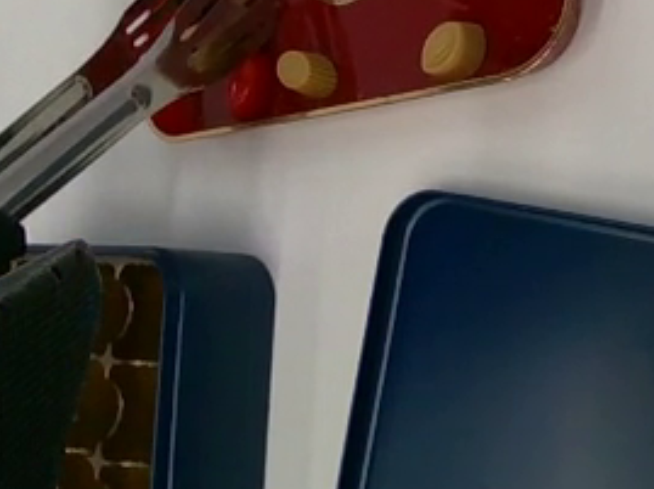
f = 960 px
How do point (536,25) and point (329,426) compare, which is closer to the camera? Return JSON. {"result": "point (536,25)"}
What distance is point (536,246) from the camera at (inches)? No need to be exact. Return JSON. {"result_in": 14}
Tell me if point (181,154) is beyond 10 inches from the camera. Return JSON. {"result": true}
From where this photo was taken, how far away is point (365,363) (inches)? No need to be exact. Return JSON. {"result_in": 15}
